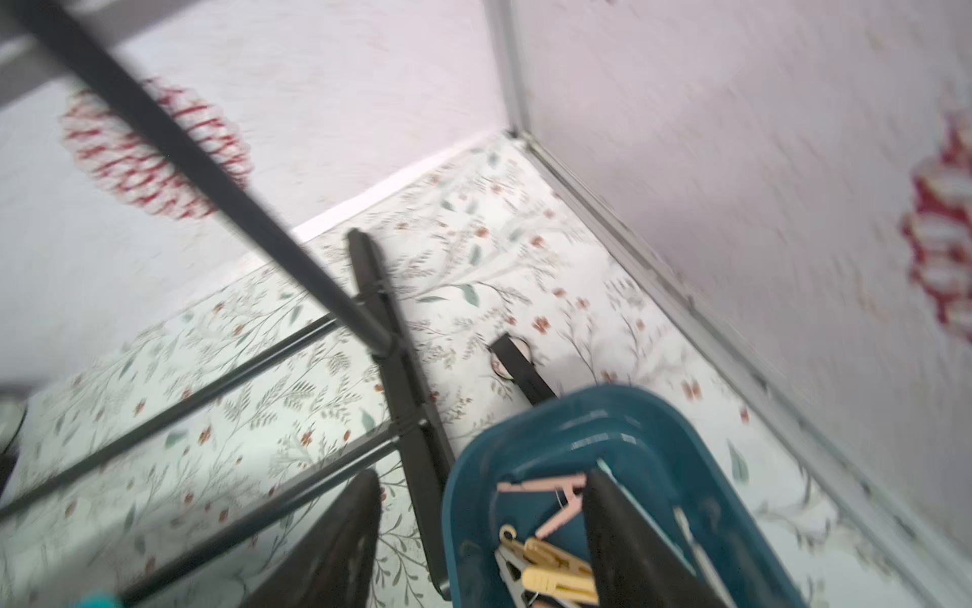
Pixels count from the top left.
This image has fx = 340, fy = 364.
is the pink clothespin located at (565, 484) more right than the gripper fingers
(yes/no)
Yes
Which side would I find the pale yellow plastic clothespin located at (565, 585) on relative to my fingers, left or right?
right
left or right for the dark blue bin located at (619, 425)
right
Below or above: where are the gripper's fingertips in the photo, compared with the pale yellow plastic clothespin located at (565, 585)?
Above
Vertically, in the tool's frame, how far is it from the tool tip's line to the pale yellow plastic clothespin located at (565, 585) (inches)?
down by 6.3
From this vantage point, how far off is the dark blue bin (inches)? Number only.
10.3
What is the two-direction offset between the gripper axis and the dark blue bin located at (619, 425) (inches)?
right by 4.1, down by 4.4
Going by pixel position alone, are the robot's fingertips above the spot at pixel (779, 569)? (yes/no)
Yes
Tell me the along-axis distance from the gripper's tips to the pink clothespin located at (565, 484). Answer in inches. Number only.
4.1
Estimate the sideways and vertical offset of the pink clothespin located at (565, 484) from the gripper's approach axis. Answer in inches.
right by 2.4, down by 5.5
